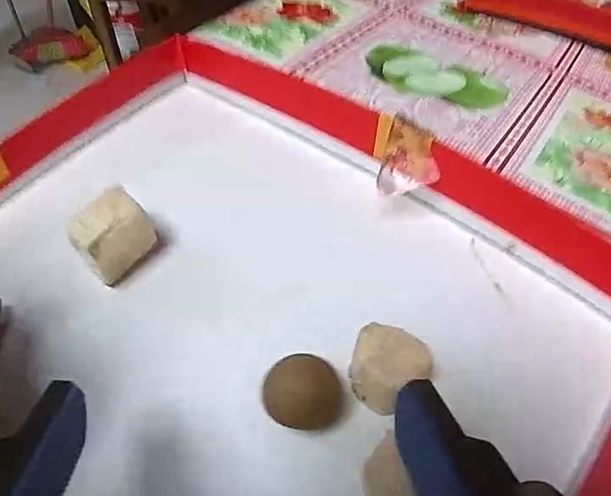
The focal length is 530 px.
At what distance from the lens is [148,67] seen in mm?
253

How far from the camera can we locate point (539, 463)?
141mm

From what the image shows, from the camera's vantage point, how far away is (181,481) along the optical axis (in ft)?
0.458

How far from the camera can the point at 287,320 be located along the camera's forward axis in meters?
0.176

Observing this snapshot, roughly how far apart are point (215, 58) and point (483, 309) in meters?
0.176

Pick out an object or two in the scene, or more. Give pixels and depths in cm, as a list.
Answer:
- small red tray (591,20): 29.4 cm
- round brown fruit (301,391): 13.8 cm

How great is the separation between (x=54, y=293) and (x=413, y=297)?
13.4 cm

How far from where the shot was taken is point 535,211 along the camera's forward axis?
180mm

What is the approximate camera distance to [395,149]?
0.638 ft

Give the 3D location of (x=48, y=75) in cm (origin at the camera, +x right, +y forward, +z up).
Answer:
(-102.0, 186.7, 70.8)

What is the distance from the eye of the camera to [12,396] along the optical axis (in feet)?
0.513

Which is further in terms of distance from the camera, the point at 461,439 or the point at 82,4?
the point at 82,4

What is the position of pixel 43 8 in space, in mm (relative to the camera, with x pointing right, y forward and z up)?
(-1380, 2386, 1320)

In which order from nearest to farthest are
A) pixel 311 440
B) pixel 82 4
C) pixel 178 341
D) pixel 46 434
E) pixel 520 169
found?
pixel 46 434 → pixel 311 440 → pixel 178 341 → pixel 520 169 → pixel 82 4

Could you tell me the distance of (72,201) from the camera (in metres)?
0.219

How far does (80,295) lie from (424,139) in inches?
5.63

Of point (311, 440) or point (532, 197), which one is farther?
point (532, 197)

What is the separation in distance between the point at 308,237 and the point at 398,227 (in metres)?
0.035
